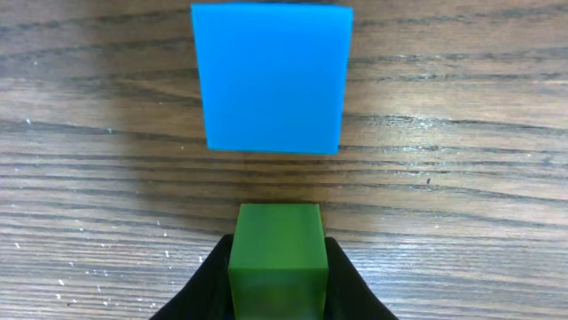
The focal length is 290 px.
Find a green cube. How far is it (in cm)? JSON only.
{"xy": [276, 242], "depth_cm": 8.1}
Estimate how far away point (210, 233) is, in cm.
10.6
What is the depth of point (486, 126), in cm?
8.2
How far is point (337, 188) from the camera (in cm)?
9.4
